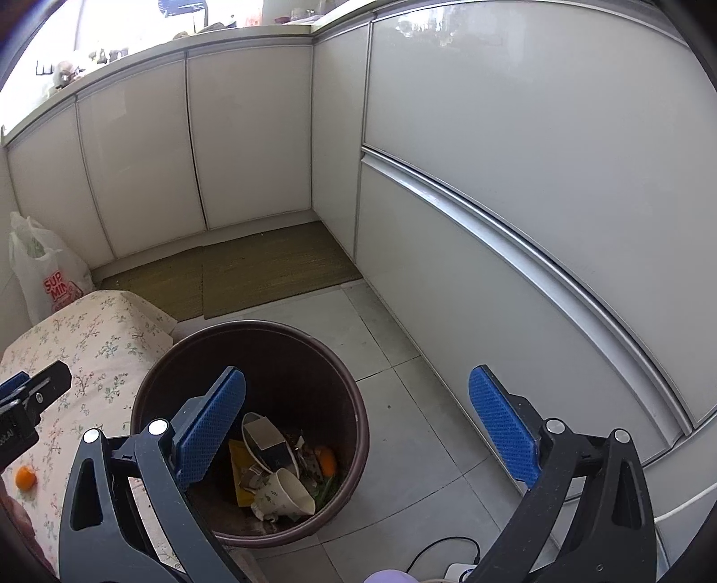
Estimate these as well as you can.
1. More than 30 inches between the camera and the surface at (429, 302)? Answer yes or no.
no
2. What is the distance between the camera and the surface at (345, 496)? [inches]
~7.2 inches
3. What's the range from the camera to the surface at (581, 236)? [inches]
~7.8 inches
4. Estimate the distance from the camera to the surface at (553, 265). [inches]
~9.4 inches
